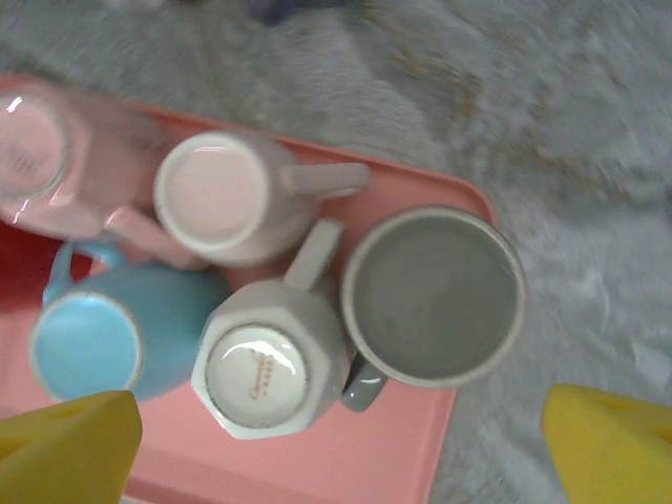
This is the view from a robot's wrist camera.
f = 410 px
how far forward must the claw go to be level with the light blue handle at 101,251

~17.5 cm

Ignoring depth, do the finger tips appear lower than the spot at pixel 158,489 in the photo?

no

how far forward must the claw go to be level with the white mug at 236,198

~10.8 cm

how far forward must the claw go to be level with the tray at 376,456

~12.5 cm

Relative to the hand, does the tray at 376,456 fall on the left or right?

right

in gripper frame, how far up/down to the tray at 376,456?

down 17.5 cm

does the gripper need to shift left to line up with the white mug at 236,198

yes

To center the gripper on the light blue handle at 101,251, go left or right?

left

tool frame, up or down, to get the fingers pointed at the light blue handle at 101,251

down

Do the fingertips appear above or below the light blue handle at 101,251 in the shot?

below

